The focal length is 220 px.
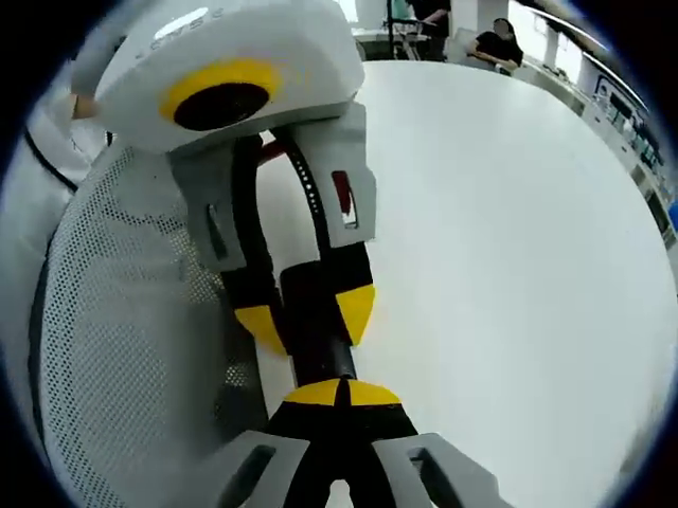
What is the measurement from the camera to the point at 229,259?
0.341ft

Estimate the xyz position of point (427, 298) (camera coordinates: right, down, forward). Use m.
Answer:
(0.064, 0.021, 0.154)

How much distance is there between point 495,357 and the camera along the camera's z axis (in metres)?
0.13

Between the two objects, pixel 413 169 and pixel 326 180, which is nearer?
pixel 326 180

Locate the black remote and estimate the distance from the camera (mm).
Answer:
(318,355), 136 mm

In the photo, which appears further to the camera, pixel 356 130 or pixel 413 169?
pixel 413 169

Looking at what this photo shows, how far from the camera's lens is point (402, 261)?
0.17 metres

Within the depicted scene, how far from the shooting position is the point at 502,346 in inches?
5.06

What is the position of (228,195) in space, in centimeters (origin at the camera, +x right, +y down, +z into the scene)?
(-4.9, -3.3, 8.5)

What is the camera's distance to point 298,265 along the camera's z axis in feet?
0.56

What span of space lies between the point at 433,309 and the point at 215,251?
0.14 meters

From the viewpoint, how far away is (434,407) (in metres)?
0.12

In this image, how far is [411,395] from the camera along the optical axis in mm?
129

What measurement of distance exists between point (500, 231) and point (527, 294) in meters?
0.06

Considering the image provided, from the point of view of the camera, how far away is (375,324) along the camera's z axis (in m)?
0.15

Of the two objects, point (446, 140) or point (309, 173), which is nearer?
point (309, 173)

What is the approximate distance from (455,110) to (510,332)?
13.33 inches

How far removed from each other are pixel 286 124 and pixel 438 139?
240 millimetres
